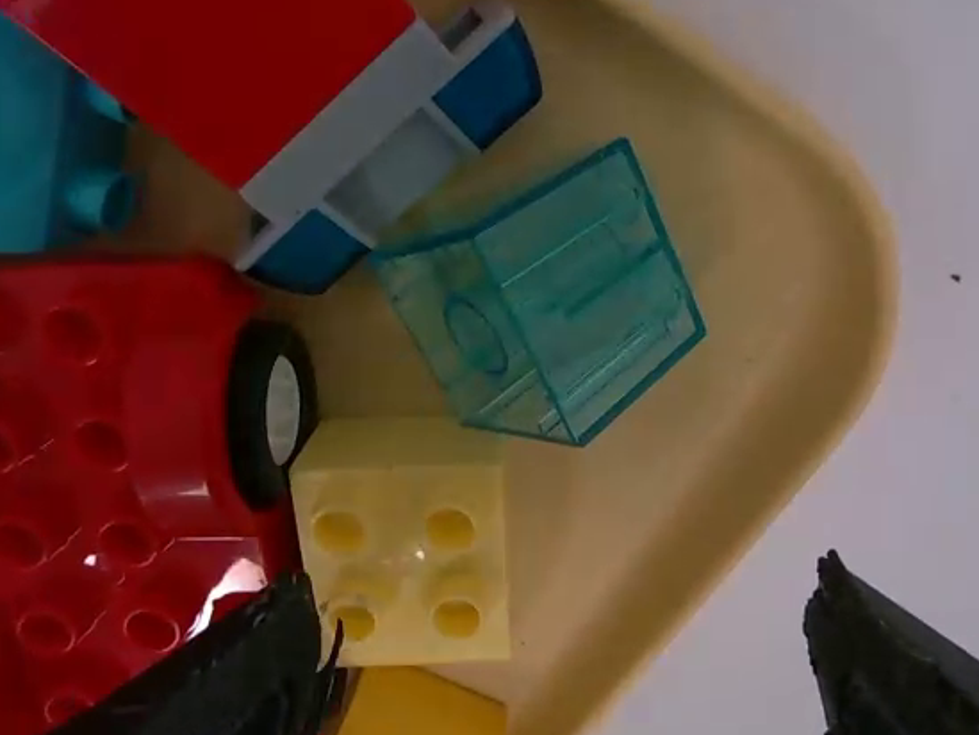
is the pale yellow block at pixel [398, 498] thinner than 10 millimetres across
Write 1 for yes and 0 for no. 0
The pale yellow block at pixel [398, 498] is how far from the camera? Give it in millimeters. From the lens, the pale yellow block at pixel [398, 498] is about 105 millimetres away.
